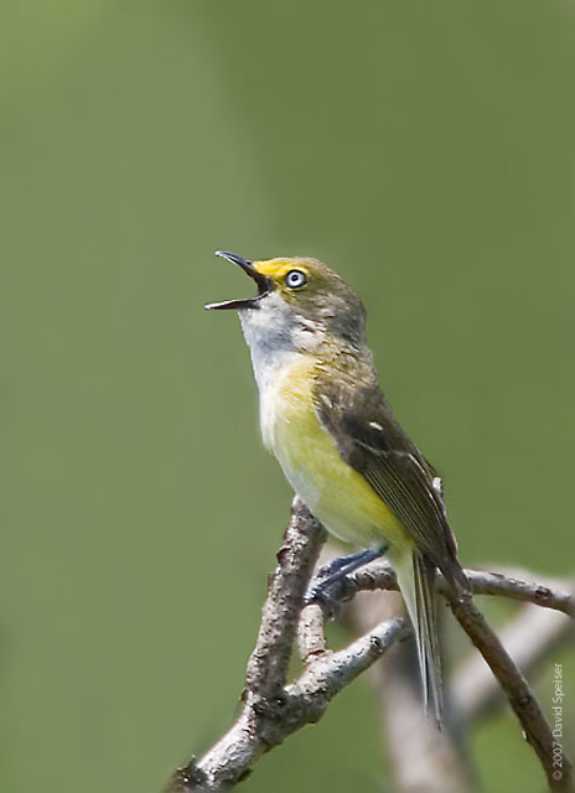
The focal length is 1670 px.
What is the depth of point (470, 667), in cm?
39.6
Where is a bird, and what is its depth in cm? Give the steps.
Pixel: (346, 436)
Endpoints: (264, 262), (439, 722)
Size in pixels = sqrt((439 - 264)**2 + (722 - 262)**2) = 492 px
True size ~ 11.0 cm
Distance = focal length * true size / size in pixels = 1670 * 11.0 / 492 = 37.3 cm
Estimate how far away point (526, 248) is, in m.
0.391
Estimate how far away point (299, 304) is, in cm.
37.5
